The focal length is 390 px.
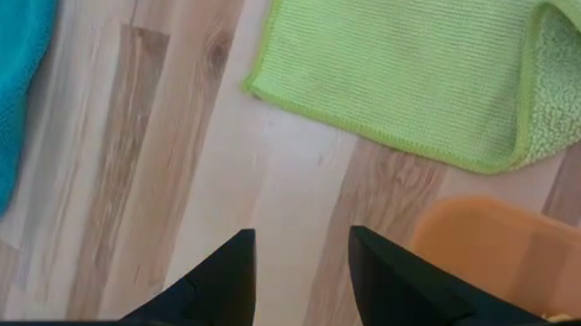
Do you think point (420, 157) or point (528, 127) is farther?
point (420, 157)

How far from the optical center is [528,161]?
178 millimetres

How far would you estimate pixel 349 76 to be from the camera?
208 millimetres

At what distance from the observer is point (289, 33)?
216 millimetres

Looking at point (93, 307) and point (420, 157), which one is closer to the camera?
point (420, 157)

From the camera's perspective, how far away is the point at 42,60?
0.890 feet

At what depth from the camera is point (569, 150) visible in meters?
0.180

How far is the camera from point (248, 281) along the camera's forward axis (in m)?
0.085

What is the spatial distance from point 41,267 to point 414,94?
11.14 inches

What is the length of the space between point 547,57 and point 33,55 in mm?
304

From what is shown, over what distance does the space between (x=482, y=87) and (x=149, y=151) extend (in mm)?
192

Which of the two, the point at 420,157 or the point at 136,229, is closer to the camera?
the point at 420,157

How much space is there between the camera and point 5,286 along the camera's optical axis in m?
0.284

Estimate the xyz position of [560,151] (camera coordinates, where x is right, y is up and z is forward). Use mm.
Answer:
(121, 5, 181)

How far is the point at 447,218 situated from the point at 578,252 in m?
0.055

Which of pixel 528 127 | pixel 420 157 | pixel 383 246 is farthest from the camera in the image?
pixel 420 157

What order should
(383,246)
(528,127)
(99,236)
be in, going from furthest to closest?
(99,236) → (528,127) → (383,246)

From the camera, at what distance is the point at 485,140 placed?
0.189m

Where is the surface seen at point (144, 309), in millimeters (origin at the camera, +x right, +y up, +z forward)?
(-24, -24, 61)

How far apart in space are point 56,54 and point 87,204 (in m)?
0.111

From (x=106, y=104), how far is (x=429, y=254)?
0.220 meters

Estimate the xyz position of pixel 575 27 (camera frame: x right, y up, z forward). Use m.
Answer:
(0.115, 0.054, 0.165)

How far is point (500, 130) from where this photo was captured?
188 mm
